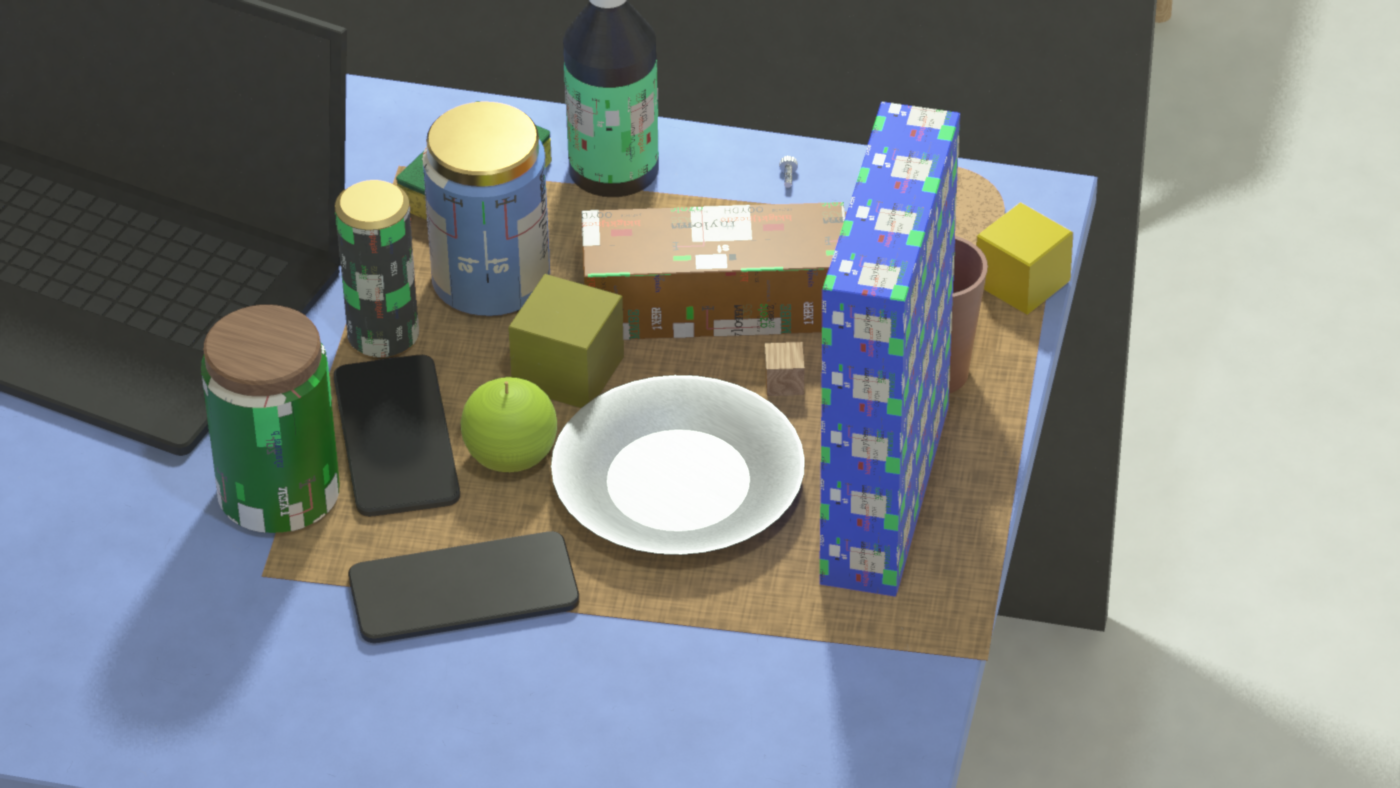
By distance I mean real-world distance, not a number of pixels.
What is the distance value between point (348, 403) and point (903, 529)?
431 mm

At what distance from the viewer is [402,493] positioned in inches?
118.62

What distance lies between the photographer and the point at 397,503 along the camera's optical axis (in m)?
3.01

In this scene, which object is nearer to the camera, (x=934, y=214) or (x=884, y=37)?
(x=934, y=214)

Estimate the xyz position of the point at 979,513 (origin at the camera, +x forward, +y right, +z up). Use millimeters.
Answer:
(3003, 197, -84)

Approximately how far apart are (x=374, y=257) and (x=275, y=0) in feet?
2.17

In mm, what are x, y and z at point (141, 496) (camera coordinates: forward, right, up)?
(3027, -397, -73)

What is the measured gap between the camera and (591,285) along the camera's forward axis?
309.7cm

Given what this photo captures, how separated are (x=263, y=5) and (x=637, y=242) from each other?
0.32 meters

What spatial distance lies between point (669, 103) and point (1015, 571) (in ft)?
1.97

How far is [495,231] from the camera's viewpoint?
3092 mm

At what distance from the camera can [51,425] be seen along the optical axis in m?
3.08

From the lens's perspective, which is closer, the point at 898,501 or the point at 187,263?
the point at 898,501

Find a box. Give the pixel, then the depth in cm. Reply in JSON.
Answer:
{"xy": [714, 267], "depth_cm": 309.6}

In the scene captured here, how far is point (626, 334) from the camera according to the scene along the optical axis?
3.13m

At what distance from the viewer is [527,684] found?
289.3 centimetres

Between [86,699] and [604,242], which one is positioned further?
[604,242]

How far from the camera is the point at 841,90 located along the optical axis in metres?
3.58
